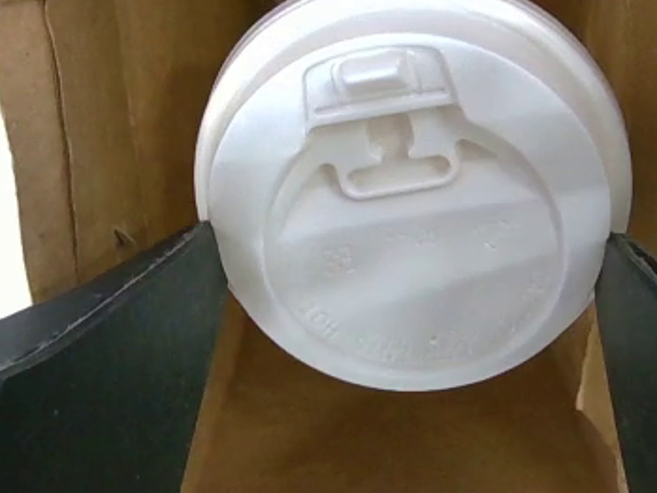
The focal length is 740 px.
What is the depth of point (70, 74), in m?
0.12
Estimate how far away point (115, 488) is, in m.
0.10
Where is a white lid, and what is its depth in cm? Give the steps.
Location: (413, 159)
Opposite edges: (196, 179), (629, 179)
Span in pixels = 629 - 196 = 433 px
Physical span ~ 7.8 cm
Distance = focal length * physical span / span in pixels = 740 * 7.8 / 433 = 13.3 cm
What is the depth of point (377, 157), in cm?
12.9
